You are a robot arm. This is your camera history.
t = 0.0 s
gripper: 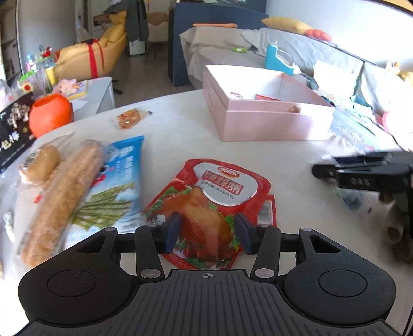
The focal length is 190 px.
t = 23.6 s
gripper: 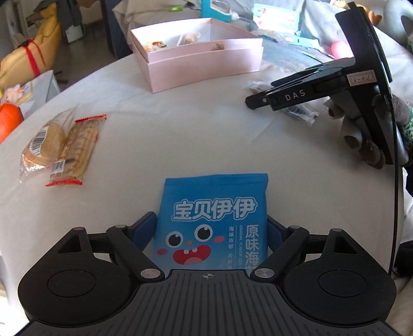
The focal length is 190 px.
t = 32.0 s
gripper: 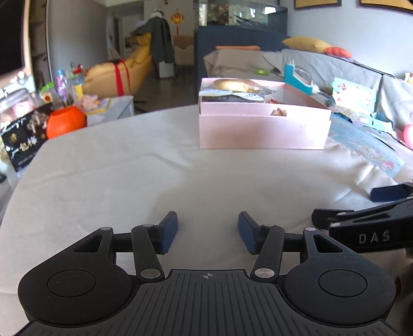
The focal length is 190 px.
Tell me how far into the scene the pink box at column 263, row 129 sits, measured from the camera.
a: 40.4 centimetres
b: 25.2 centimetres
b
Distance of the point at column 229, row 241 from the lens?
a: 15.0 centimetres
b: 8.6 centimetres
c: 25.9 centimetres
a
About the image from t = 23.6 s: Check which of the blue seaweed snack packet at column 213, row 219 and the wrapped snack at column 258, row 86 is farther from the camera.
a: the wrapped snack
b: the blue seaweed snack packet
a
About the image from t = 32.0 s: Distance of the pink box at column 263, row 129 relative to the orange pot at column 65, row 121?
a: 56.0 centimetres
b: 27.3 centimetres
a
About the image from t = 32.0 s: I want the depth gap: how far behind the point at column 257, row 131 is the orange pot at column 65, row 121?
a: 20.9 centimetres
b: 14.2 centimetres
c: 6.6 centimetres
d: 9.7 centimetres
a
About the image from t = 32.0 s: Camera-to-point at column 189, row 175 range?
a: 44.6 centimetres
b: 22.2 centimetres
b
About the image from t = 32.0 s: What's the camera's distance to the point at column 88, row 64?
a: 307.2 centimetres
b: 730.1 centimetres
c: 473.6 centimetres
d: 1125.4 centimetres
a
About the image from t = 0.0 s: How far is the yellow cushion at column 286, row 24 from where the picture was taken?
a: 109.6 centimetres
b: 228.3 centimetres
a
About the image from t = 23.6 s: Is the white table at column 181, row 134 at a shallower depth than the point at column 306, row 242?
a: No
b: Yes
a
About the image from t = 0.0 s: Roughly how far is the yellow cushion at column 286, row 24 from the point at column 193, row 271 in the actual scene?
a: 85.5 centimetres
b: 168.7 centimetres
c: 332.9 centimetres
b
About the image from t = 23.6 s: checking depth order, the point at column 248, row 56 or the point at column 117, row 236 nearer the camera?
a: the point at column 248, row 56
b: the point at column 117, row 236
b
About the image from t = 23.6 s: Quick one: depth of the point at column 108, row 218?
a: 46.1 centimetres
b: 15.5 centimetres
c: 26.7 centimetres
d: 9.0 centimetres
b
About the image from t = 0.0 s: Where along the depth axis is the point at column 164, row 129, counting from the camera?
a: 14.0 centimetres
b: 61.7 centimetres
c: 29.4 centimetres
c
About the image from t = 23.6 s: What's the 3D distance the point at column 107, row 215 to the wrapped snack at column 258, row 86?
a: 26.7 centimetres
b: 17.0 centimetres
a
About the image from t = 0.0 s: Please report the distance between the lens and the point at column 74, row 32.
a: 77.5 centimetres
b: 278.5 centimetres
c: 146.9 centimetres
b
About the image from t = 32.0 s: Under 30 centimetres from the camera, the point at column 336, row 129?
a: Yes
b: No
b
